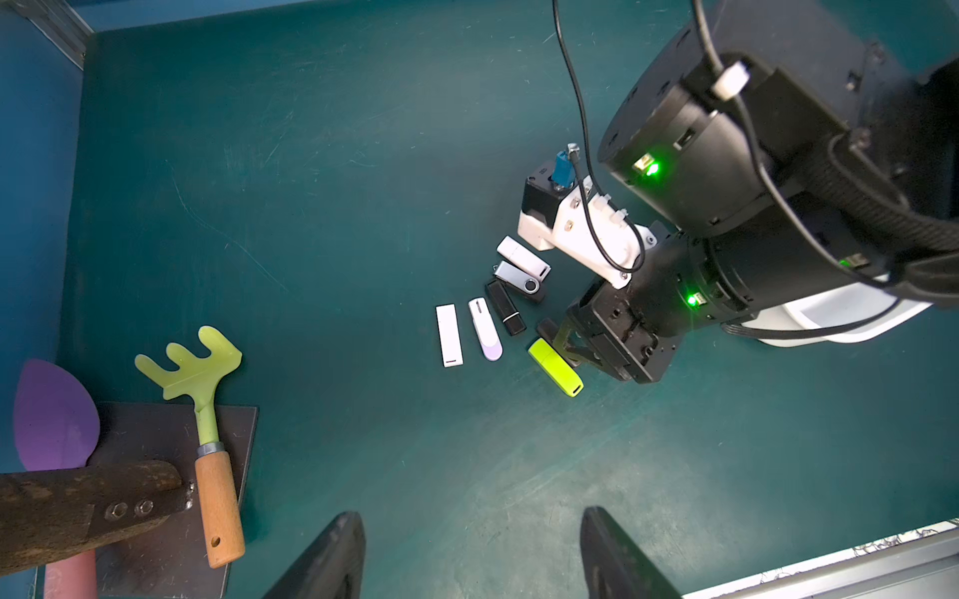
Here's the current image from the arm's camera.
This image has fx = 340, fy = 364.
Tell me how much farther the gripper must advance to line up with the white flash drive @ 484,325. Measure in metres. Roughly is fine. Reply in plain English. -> About 0.21 m, forward only.
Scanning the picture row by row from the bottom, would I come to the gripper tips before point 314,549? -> No.
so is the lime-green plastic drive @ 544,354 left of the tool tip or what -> No.
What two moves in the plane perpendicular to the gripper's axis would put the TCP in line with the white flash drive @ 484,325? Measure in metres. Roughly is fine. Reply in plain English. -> The gripper should go 0.01 m right and 0.07 m down.
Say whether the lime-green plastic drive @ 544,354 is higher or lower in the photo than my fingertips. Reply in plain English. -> In the photo, the lime-green plastic drive @ 544,354 appears higher than the fingertips.
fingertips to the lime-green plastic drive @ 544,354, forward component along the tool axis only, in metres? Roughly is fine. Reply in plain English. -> 0.20 m or so.
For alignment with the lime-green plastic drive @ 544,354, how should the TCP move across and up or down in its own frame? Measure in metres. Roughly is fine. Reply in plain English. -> Shift 0.06 m right and 0.09 m down.
